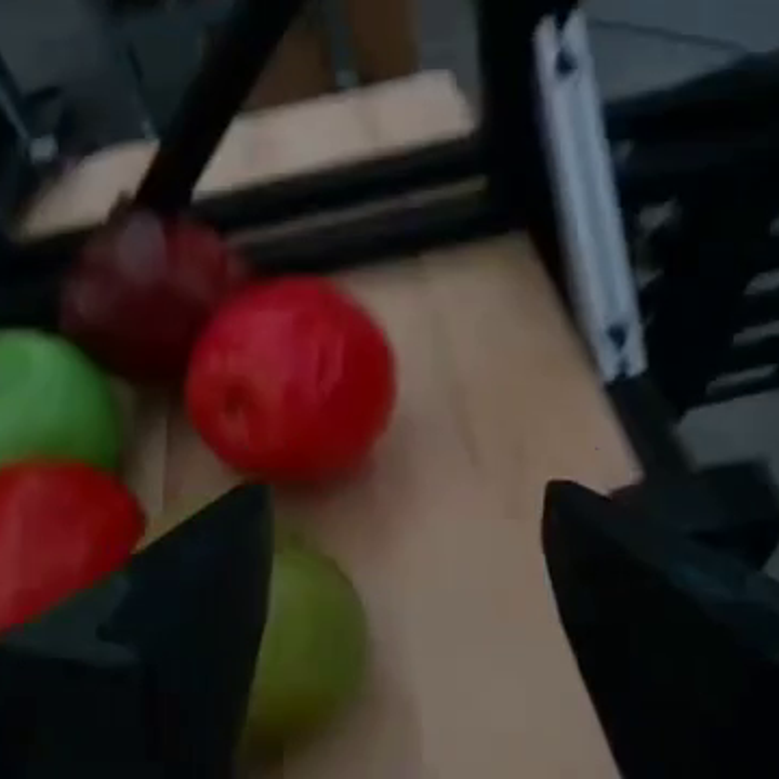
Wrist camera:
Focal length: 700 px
> To tow the apple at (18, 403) closer to the centre of the photo, which side of it should the rope be tied to, left or right?
right
> Numbering the items starting from the image's right edge, which gets number 1, the round red fruit at (293, 366) or the apple?
the round red fruit
